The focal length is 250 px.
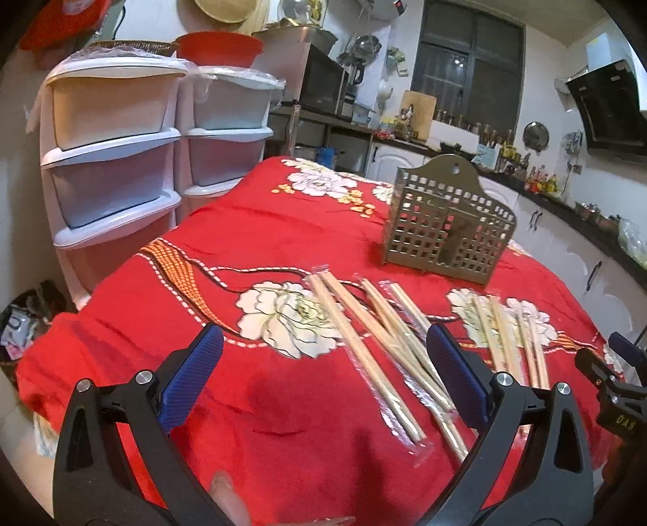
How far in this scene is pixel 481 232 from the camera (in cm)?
28.0

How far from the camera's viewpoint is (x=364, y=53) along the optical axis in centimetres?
156.0

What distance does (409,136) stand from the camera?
196.7 centimetres

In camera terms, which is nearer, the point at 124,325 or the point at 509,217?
the point at 124,325

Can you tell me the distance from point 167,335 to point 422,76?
9.367 feet

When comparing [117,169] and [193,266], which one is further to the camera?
[117,169]

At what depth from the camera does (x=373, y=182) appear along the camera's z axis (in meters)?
0.650

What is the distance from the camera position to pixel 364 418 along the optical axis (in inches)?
5.29

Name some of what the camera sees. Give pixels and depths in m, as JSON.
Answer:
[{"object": "grey perforated utensil holder", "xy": [449, 231], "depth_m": 0.293}, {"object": "red flowered cloth", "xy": [283, 227], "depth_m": 0.352}]

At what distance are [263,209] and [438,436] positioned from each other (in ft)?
1.241

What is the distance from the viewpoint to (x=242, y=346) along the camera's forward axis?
0.566 ft

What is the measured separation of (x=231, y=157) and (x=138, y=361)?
2.158 feet

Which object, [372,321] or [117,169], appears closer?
[372,321]

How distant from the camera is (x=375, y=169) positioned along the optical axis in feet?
6.069

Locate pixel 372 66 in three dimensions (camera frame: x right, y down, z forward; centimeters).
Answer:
(43.0, -166.9, 167.9)

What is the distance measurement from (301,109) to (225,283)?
0.796 metres

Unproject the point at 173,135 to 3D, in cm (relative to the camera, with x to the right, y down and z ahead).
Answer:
(-33.9, -27.9, 44.2)

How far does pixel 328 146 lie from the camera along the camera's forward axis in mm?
1907
